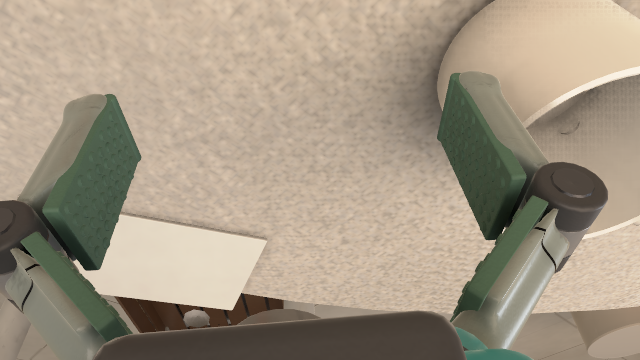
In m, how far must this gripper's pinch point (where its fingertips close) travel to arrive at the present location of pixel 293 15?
0.074

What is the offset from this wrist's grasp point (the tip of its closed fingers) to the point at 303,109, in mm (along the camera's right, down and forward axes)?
(1, -16, 90)

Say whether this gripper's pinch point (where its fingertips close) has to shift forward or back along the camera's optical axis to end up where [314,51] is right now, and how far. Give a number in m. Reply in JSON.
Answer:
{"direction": "forward", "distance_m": 0.067}

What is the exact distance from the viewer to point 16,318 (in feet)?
2.537

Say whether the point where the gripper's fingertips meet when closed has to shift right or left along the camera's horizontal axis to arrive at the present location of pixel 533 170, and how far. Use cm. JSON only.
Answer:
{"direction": "right", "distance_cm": 5.9}

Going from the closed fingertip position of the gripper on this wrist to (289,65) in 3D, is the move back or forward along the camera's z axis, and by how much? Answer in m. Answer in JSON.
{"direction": "forward", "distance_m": 0.071}

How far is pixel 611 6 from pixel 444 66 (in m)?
0.066

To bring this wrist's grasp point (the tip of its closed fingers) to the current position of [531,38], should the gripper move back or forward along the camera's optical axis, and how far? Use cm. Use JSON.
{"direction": "forward", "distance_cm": 2.4}

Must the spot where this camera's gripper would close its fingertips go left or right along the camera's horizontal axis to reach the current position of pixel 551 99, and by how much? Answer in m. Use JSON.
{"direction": "right", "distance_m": 0.083}

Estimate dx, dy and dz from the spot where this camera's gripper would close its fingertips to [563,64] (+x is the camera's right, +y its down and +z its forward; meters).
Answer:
(0.090, -0.018, 0.008)

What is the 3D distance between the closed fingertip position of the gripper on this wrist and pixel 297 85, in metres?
0.084

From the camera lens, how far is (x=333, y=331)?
0.036 metres

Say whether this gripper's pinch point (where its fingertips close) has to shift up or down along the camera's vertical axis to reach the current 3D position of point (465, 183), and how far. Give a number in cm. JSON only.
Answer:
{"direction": "down", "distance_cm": 2.1}

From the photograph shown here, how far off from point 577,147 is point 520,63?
0.283 ft

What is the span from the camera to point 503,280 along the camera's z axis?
7.9 cm

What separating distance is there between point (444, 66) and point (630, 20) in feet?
0.233

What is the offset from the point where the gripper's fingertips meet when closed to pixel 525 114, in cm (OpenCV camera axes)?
(7.7, -0.1, 0.8)

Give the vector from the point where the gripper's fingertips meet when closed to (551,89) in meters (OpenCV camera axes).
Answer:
(0.084, -0.009, 0.005)

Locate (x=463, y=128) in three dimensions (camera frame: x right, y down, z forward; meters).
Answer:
(0.040, -0.014, 0.121)

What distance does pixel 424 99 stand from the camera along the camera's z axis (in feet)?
0.739
